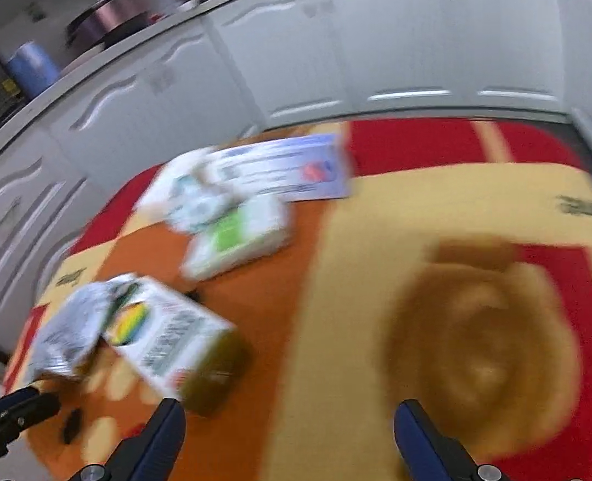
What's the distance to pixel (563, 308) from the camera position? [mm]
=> Approx. 136 mm
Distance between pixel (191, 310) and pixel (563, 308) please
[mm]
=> Approx. 207 mm
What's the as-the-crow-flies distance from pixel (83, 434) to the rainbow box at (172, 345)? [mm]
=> Approx. 116 mm
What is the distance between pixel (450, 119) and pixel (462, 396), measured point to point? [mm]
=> Approx. 257 mm
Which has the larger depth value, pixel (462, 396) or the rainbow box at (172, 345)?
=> The rainbow box at (172, 345)
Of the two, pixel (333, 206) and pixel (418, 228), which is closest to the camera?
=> Pixel (418, 228)
